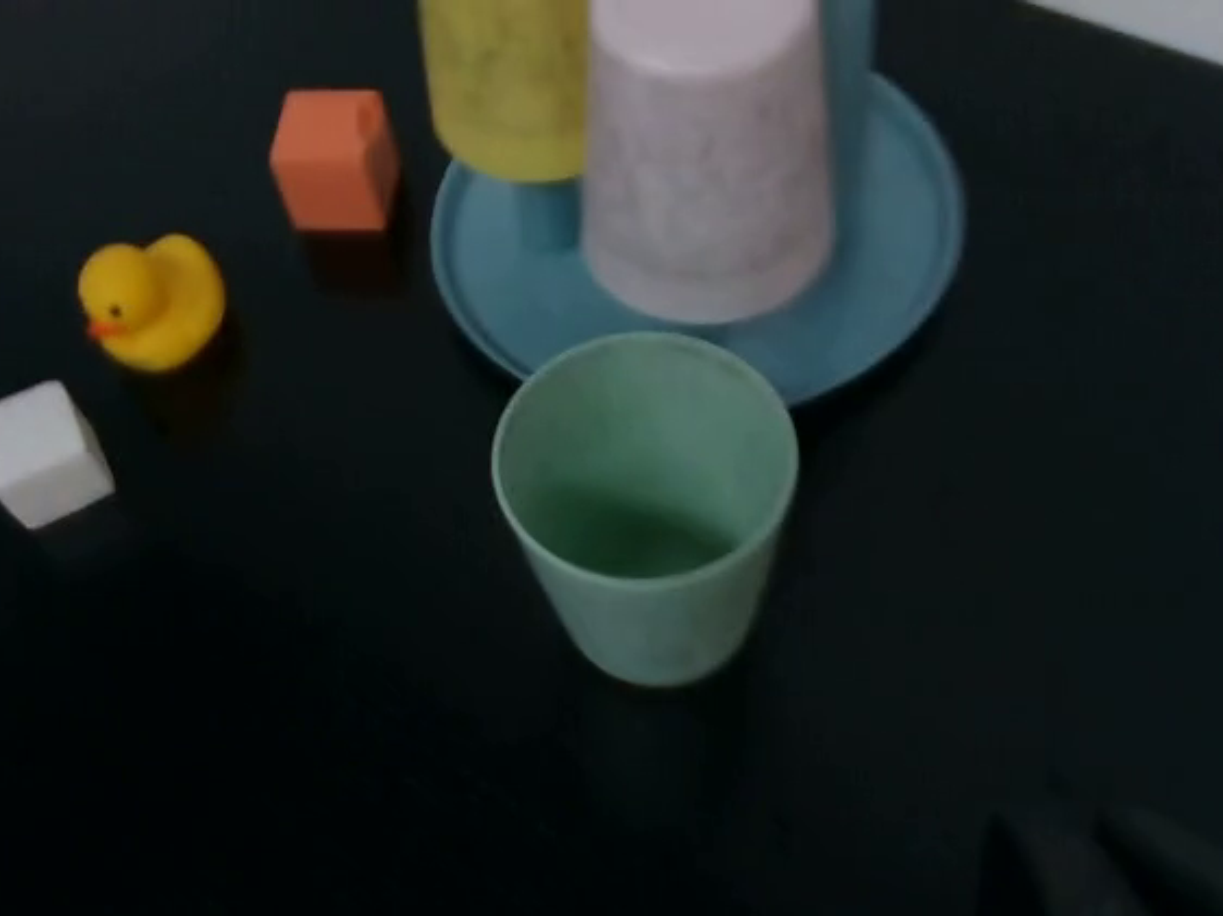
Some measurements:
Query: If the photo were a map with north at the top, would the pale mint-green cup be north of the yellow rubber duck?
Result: No.
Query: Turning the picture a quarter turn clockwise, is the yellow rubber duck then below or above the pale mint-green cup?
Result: Above.
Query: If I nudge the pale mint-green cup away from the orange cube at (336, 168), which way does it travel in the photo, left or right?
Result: Right.
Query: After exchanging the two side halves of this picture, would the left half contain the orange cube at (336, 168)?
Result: No.
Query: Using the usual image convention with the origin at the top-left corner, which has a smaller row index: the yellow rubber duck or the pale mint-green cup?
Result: The yellow rubber duck.
